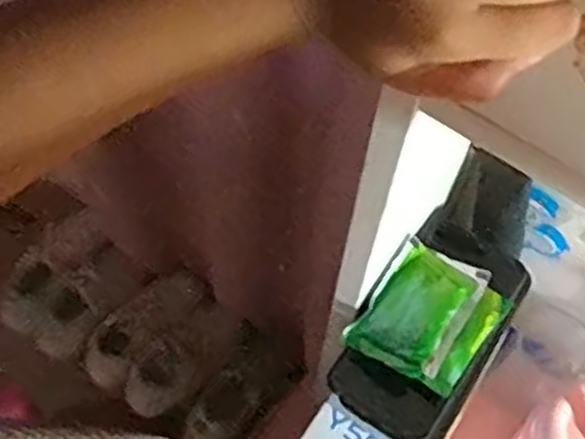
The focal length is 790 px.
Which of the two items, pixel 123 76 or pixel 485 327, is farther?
pixel 485 327

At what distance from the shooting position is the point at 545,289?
689mm

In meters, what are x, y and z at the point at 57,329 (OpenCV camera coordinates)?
(-0.407, 0.190, 1.368)

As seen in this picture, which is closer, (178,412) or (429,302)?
(429,302)

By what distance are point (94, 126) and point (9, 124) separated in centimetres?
3.1

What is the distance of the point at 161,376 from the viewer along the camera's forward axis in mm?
1367

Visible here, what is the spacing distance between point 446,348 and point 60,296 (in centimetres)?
99.7

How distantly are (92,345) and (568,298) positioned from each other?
918 mm

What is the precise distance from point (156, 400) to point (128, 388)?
0.05 m

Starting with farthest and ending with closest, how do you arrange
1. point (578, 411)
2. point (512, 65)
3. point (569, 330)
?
1. point (569, 330)
2. point (578, 411)
3. point (512, 65)

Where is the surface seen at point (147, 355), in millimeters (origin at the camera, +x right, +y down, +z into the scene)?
(-252, 237, 1374)

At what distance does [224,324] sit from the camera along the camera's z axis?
1388 millimetres

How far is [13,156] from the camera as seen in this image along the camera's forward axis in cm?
27.9

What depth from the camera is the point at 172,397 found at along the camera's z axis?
1.35 m

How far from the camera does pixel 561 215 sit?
0.62 meters

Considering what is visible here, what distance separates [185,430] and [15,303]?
0.37 metres

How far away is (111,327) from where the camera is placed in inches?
54.23

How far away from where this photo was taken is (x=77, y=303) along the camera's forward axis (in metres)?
1.38

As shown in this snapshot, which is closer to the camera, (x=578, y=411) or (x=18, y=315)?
(x=578, y=411)

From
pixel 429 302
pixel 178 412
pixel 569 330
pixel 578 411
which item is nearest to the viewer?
pixel 429 302

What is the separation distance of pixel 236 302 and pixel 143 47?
1.14 metres

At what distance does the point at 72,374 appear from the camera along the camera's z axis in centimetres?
135.4

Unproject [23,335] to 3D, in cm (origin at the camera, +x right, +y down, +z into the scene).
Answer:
(-46.2, 19.9, 135.8)
